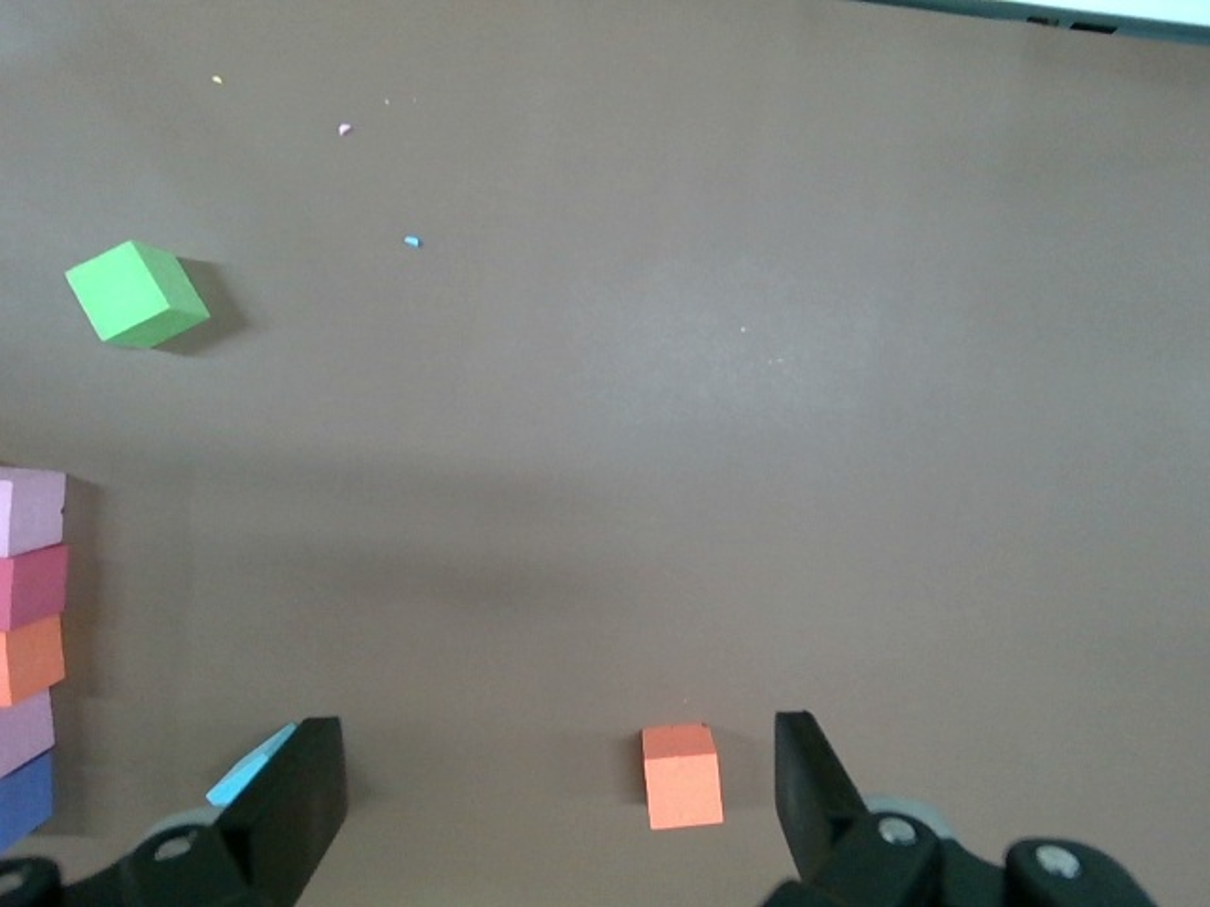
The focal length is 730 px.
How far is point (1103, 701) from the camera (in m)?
0.65
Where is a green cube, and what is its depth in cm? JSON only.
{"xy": [137, 293], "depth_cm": 55.5}
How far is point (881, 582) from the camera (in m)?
0.64
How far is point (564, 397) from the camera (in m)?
0.63
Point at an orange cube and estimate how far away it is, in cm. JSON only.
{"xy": [677, 751], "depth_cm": 60.0}
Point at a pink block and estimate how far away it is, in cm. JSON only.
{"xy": [31, 492], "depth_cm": 58.9}
